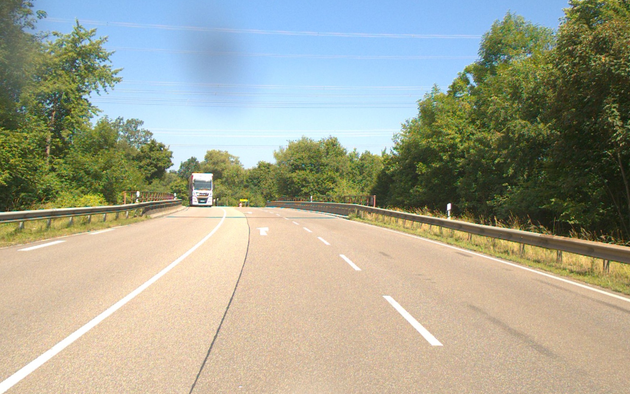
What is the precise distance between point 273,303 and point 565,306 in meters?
3.97

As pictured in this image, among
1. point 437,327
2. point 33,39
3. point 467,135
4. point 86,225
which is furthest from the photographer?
point 467,135

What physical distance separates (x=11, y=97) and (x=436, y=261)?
36748mm

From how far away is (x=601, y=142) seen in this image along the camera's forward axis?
19442mm

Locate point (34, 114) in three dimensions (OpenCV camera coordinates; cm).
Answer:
(-1859, -522, 4126)

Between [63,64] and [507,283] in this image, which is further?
[63,64]

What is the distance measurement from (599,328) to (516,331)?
105 centimetres

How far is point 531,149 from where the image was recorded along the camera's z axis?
28907 mm

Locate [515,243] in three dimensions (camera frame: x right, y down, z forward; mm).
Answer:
(5550, 1223, 17022)

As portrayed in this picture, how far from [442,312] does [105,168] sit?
34020 mm

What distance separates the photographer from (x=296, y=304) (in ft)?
27.6

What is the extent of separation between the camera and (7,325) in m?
6.88

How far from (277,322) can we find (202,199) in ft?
234

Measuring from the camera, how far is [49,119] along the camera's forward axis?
43165mm

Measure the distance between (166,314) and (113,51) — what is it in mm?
39676

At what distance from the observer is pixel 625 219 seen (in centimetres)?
2103

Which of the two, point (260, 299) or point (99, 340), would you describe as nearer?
point (99, 340)

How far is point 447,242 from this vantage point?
19037 mm

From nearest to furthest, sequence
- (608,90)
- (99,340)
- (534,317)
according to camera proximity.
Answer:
(99,340) < (534,317) < (608,90)

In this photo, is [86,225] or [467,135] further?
[467,135]

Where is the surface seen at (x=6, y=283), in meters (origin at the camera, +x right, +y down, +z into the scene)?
(-4.91, 1.31, 9.98)

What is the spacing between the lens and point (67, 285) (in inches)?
383

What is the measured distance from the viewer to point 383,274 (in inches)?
455
